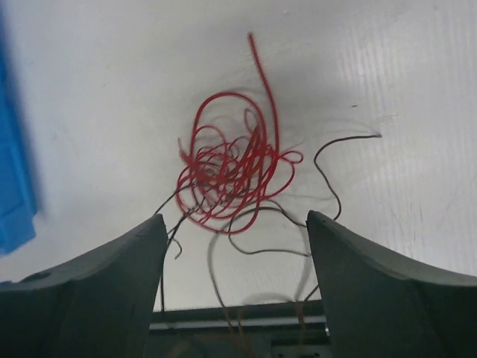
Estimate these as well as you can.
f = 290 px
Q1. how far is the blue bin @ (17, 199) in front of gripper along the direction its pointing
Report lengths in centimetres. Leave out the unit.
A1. 9

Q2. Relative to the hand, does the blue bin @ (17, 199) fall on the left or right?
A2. left

